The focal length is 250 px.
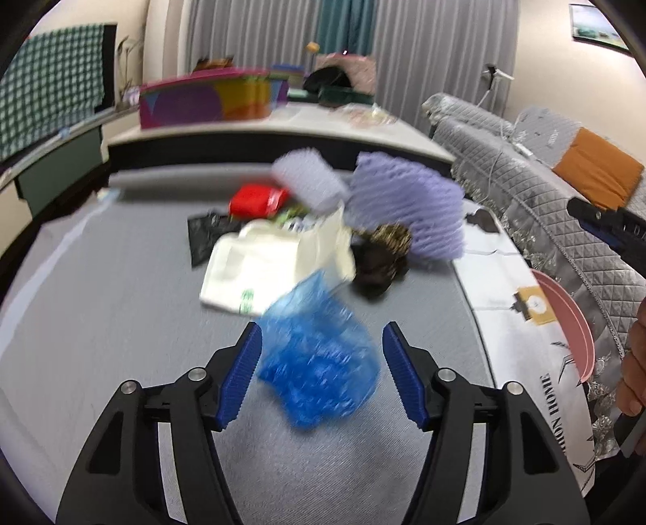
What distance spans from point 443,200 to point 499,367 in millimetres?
174

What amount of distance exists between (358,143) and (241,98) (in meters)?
0.185

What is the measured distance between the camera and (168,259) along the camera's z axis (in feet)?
0.740

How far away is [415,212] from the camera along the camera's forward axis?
23.9cm

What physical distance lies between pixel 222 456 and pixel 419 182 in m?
0.282

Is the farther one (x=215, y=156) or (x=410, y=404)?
(x=215, y=156)

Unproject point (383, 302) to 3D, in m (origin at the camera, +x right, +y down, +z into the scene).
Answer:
(0.055, 0.036, 0.220)

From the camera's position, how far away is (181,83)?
0.257 m

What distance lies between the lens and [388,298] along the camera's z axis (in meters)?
0.226

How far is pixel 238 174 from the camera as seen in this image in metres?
0.297

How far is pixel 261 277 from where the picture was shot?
0.703 feet

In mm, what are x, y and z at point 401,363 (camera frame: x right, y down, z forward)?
(30, 39, 88)

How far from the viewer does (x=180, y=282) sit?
8.15 inches

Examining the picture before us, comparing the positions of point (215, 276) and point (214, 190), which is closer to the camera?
point (215, 276)

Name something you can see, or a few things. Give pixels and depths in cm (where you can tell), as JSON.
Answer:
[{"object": "crumpled blue bag", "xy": [319, 364], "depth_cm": 12.8}, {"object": "white wrapper", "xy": [267, 267], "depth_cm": 22.2}, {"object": "grey counter", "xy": [101, 323]}]

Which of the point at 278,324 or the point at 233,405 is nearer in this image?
the point at 233,405

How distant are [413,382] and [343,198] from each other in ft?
0.728

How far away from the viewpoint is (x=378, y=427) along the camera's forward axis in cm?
13.6
